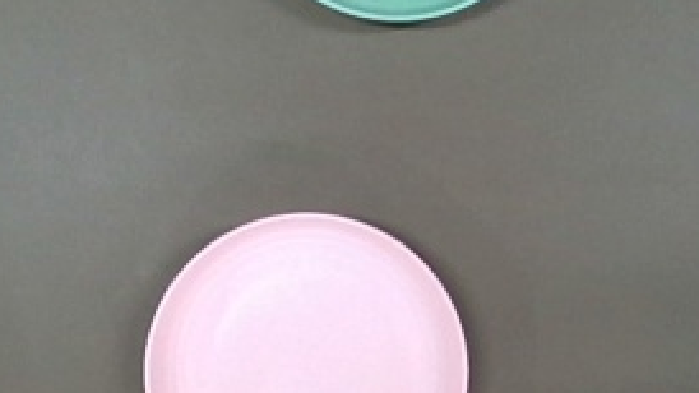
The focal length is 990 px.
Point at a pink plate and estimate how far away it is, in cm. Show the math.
Position in the image: (307, 366)
Edge pixels: (146, 372), (465, 372)
Apparent size = 465 - 146 = 319 px
Real size: about 19.8 cm
Distance = focal length * real size / apparent size = 990 * 19.8 / 319 = 61.4 cm
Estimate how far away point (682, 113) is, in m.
0.605
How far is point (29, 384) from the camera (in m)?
0.629
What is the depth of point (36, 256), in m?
0.619
